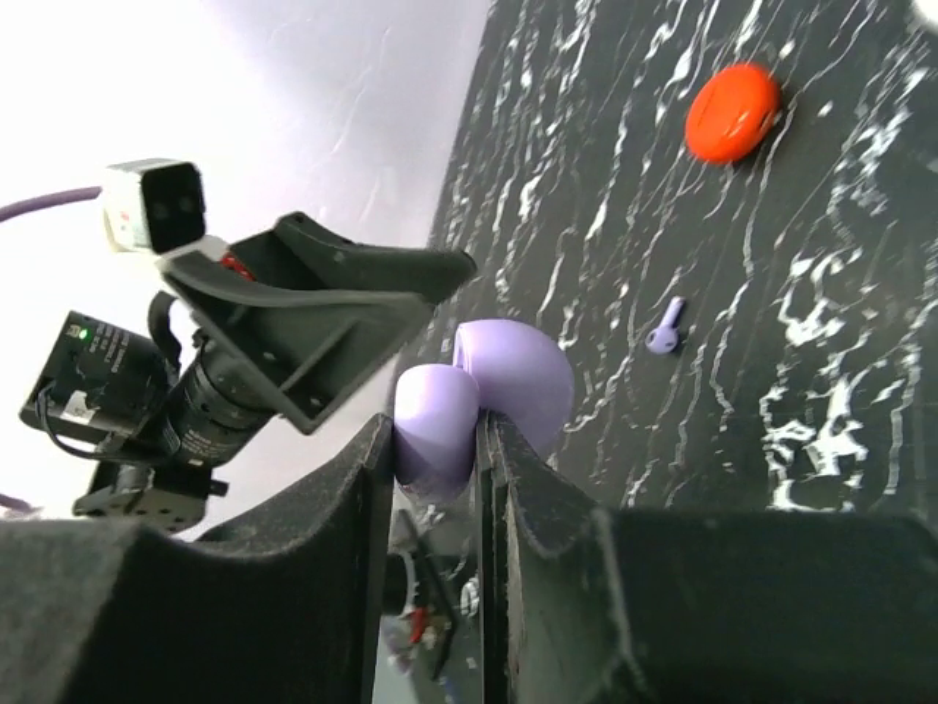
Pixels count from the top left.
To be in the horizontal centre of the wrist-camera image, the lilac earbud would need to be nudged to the left.
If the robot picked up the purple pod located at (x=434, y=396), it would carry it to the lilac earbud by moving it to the right in the frame.
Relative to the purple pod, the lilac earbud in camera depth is farther.
